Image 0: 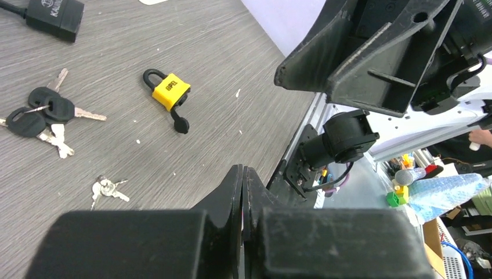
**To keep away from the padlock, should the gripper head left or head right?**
right

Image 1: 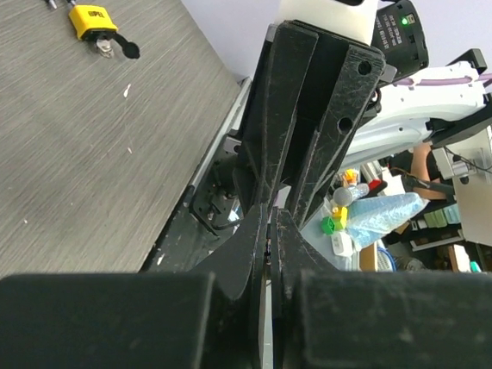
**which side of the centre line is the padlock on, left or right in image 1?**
left

